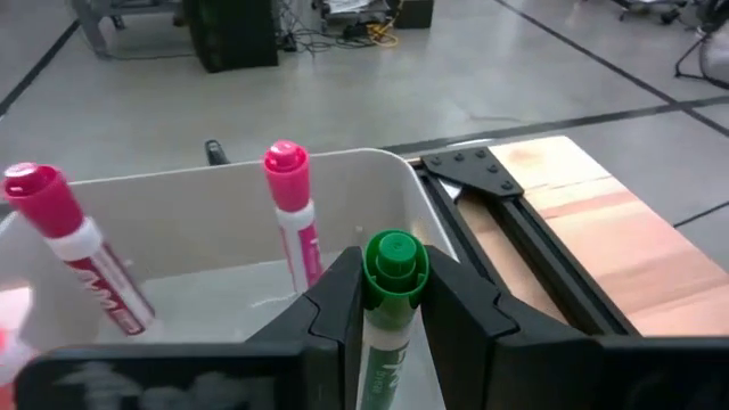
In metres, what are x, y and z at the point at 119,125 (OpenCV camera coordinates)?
(-1.251, -0.391, 1.885)

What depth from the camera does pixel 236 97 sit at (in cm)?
210.4

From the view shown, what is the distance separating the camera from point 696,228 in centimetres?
146.2

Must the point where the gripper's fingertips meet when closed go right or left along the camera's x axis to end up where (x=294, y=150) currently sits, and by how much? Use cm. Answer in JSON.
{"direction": "left", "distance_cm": 3.6}

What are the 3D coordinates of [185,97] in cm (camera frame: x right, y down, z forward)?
(-100.7, -59.5, 209.2)

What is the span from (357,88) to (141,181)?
2.129 metres

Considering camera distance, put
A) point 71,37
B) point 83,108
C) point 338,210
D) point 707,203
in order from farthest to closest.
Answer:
point 71,37, point 83,108, point 707,203, point 338,210

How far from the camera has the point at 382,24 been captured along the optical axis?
2.896m

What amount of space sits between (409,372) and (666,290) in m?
0.179

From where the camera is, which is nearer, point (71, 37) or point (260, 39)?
point (260, 39)

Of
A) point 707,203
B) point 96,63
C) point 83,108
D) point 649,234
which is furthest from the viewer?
point 96,63

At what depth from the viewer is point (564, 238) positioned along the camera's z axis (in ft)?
0.889

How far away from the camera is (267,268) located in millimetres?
243

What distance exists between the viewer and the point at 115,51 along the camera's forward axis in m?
2.513

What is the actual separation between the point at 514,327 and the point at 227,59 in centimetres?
254.4

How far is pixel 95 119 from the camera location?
1924 millimetres

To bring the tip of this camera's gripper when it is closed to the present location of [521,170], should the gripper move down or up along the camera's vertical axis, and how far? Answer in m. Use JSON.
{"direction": "up", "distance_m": 0.047}

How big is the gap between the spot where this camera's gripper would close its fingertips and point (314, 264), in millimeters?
83

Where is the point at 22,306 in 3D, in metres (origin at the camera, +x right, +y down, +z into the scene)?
(-0.151, 0.047, 0.163)

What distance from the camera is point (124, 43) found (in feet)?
8.549

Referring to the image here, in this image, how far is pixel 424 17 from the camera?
2.886m

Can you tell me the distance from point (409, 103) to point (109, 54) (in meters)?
2.062

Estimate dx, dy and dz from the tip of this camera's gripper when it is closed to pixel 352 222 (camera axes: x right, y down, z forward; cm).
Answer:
(-1.7, -0.5, 12.7)

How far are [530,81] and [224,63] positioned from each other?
6.296ft

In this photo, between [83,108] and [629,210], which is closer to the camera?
[629,210]

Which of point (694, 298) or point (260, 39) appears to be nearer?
point (694, 298)

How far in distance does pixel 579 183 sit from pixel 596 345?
1.063ft
